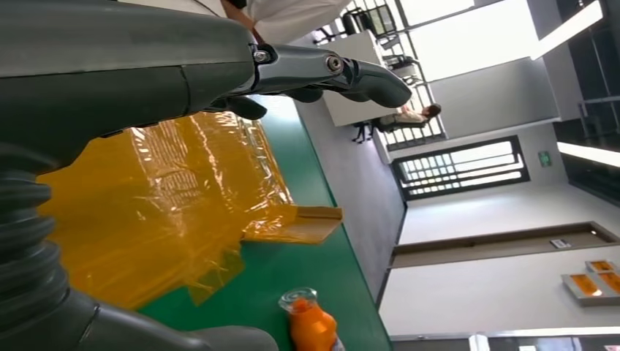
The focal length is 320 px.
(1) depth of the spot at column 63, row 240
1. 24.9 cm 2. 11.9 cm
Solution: 1. 24.9 cm
